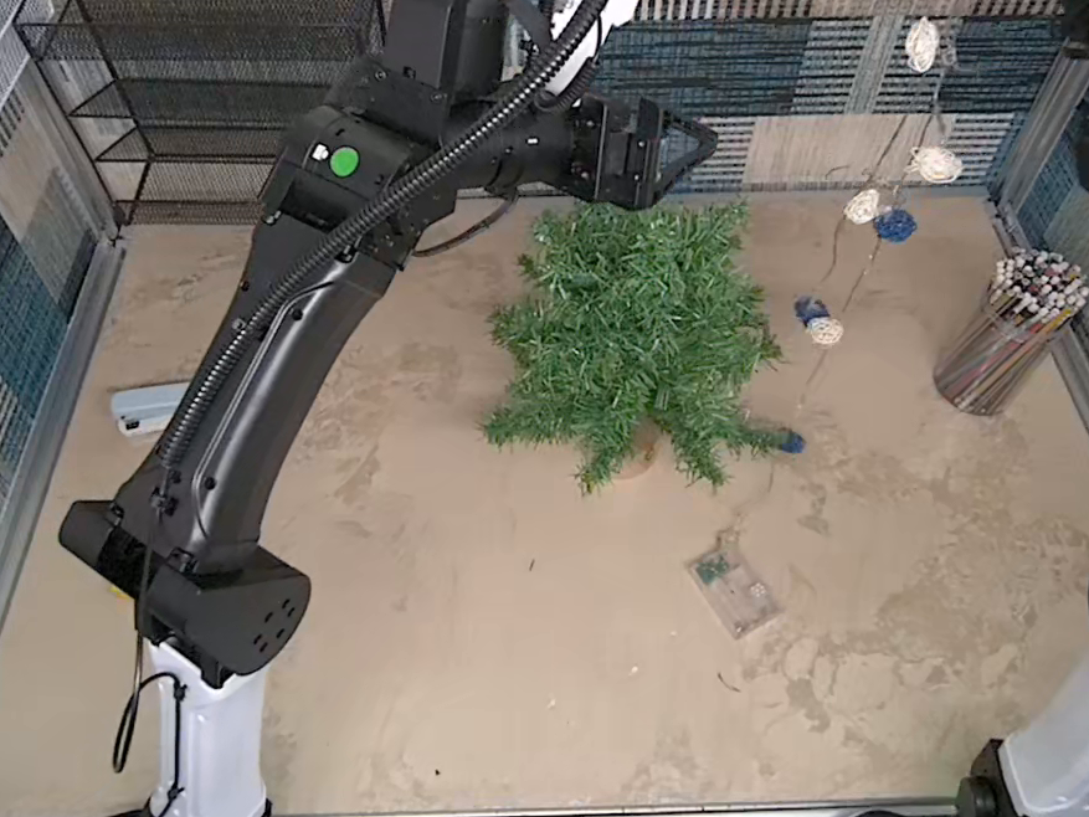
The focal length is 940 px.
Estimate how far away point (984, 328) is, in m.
0.951
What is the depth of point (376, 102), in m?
0.517
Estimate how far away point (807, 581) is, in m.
0.909
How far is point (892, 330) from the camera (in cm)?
111.3
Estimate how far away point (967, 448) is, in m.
0.998
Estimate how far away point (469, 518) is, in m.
0.954
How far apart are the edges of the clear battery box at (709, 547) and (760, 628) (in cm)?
8.5
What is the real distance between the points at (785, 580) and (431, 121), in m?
0.626
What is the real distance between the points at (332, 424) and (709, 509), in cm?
41.1
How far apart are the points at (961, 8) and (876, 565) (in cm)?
62.5
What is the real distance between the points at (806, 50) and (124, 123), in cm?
82.5
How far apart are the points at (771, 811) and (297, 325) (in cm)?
63.3
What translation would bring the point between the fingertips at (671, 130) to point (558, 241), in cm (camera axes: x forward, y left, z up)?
12.5, 7.4, -7.0
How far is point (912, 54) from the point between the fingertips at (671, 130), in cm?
19.1
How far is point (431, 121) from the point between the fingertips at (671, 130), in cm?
21.4
